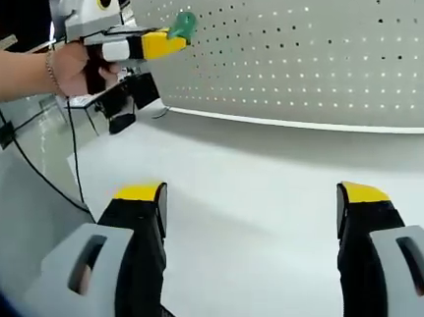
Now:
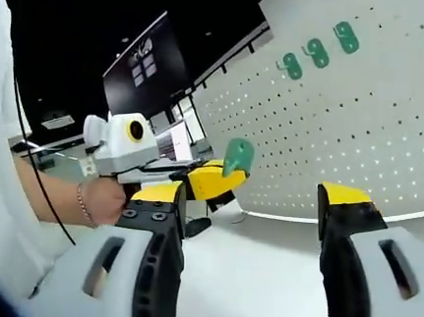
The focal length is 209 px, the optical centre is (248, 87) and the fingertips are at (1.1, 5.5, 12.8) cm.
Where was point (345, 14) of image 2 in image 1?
out of view
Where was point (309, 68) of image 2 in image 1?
out of view
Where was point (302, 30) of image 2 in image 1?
out of view
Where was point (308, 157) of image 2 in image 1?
[223, 49]
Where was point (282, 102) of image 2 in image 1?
out of view
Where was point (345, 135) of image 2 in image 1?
[259, 31]
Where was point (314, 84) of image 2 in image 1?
out of view
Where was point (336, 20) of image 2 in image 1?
out of view
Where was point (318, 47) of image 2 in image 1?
out of view
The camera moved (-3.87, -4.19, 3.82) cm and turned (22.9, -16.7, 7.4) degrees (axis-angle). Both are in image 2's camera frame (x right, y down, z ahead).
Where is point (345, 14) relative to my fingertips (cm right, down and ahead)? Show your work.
Match in image 1: out of view, so can't triangulate
Depth ≈ 25.2 cm
Right of the camera ≈ 13.4 cm
Down from the camera ≈ -10.2 cm
Offset = (right, down, depth) - fingertips = (13.4, -10.2, 25.2) - (1.1, 5.5, 12.8) = (12.3, -15.7, 12.4) cm
Between the fingers? no
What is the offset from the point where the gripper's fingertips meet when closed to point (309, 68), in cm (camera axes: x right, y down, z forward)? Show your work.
Match in image 1: out of view, so can't triangulate
Depth ≈ 31.2 cm
Right of the camera ≈ 9.4 cm
Down from the camera ≈ -3.1 cm
Offset = (right, down, depth) - fingertips = (9.4, -3.1, 31.2) - (1.1, 5.5, 12.8) = (8.3, -8.6, 18.4) cm
Between the fingers? no
